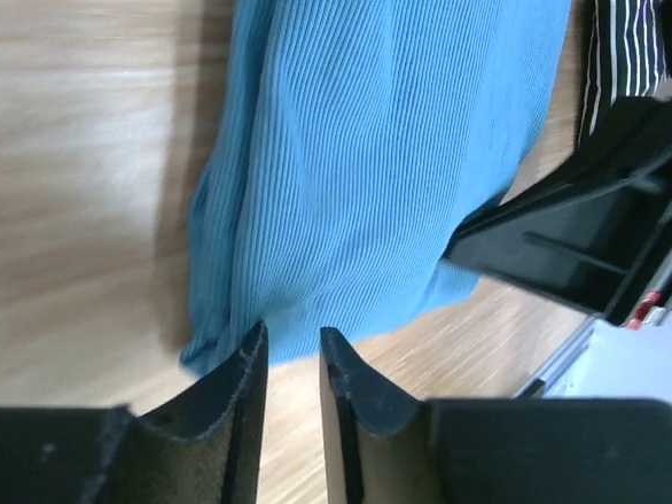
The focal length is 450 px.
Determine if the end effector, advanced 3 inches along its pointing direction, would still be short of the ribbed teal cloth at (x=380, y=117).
Nope
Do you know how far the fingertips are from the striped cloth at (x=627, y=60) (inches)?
Right now, the striped cloth at (x=627, y=60) is 11.6 inches from the gripper tips.
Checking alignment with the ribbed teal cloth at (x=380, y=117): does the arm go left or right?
In the photo, the ribbed teal cloth at (x=380, y=117) is found to the right of the gripper.
